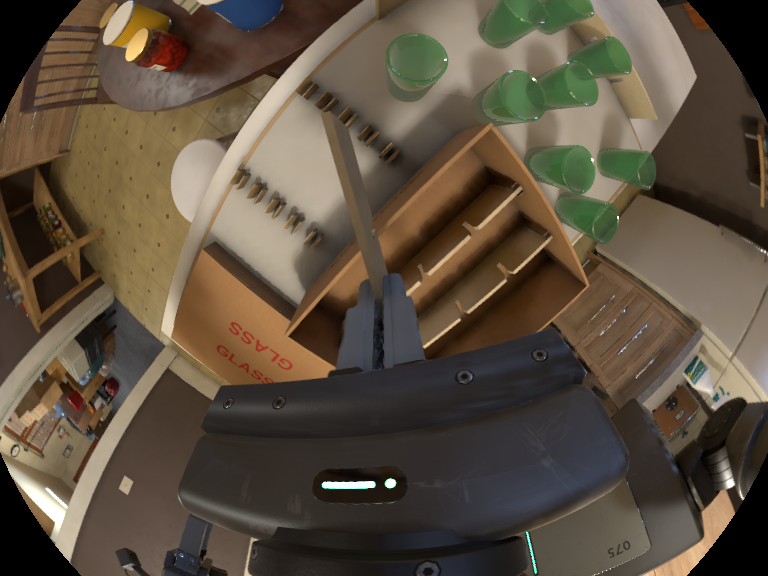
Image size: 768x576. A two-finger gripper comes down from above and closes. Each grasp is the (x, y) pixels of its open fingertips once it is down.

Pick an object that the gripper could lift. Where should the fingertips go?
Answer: [[267, 221], [289, 191]]

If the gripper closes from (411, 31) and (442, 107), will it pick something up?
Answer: Yes

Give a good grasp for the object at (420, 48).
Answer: [[374, 60], [450, 83]]

